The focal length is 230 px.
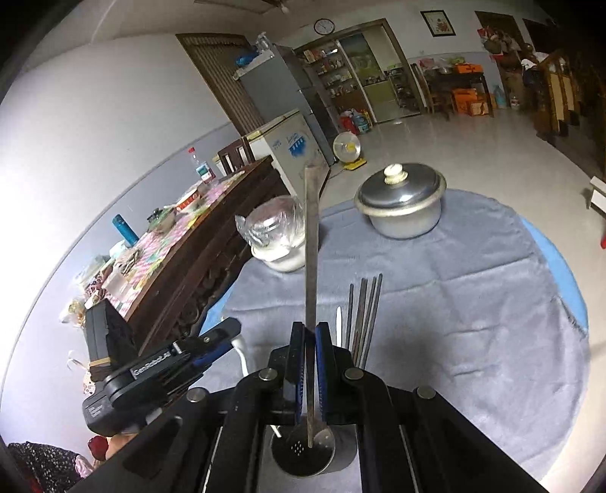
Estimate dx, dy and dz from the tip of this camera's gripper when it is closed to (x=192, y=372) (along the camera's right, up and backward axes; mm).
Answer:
(-120, -73, -75)

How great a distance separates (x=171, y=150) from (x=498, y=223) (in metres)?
2.033

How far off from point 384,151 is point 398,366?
2.835 metres

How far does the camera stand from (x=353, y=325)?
15.94 inches

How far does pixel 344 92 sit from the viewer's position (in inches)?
133.28

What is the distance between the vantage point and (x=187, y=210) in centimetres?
79.0

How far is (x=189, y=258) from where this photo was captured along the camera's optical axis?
0.583 meters

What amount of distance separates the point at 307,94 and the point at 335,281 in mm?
2785

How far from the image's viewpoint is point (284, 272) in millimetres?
603

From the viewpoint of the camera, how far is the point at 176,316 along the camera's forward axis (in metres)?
0.529

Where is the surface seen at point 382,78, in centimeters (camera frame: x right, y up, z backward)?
(152.6, 380.7, -336.3)

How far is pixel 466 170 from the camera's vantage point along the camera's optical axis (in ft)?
5.105

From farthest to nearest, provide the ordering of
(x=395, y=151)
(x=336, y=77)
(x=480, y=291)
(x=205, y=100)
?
1. (x=336, y=77)
2. (x=395, y=151)
3. (x=205, y=100)
4. (x=480, y=291)

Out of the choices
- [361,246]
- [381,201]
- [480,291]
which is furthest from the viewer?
[361,246]

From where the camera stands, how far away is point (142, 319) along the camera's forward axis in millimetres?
440

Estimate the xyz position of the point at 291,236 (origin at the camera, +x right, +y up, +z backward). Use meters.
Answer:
(-0.036, 0.070, -0.525)

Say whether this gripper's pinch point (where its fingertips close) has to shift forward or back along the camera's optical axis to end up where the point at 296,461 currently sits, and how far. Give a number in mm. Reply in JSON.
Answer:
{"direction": "forward", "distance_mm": 77}

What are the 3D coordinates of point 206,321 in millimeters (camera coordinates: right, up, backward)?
(-277, -149, -592)

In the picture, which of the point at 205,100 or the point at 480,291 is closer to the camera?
the point at 480,291

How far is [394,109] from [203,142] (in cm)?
398.9

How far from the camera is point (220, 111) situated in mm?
1931

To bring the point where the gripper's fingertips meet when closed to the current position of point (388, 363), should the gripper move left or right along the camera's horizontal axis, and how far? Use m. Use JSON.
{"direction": "right", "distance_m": 0.125}

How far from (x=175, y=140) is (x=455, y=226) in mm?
2000

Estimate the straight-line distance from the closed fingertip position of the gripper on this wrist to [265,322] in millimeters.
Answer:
401

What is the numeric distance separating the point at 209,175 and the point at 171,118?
1.208 m

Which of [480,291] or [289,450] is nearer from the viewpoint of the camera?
[289,450]

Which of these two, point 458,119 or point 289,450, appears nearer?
point 289,450
